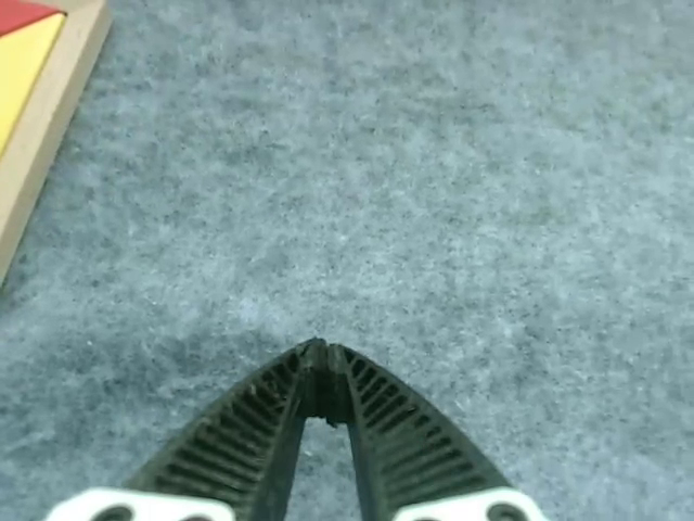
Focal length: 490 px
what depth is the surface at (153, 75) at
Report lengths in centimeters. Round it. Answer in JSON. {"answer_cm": 17}
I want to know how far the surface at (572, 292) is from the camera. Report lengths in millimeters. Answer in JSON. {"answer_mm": 160}
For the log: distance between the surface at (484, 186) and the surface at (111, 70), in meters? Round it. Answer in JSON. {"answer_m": 0.14}
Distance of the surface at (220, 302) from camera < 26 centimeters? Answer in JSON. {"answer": true}
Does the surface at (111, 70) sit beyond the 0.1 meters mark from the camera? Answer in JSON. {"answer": true}
